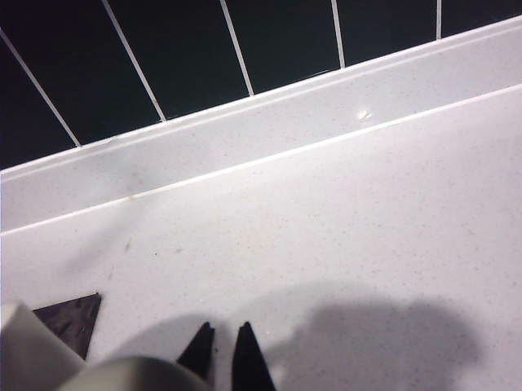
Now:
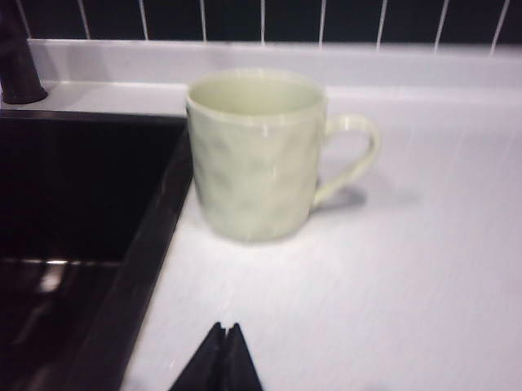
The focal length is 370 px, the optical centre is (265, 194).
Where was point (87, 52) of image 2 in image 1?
out of view
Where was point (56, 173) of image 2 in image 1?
out of view
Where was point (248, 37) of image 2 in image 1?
[139, 124]
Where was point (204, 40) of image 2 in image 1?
[77, 146]
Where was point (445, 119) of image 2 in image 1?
[493, 175]
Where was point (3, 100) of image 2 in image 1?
out of view
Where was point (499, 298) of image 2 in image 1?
out of view
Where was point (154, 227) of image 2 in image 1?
out of view
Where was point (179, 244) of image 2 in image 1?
out of view
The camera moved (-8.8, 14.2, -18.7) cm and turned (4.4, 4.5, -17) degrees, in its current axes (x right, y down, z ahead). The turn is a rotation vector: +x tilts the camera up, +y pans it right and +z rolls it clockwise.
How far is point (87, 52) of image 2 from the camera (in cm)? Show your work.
Match in image 1: out of view, so can't triangulate
Estimated depth: about 49.7 cm
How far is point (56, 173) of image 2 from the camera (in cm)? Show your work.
Match in image 1: out of view, so can't triangulate
Estimated depth: about 43.6 cm
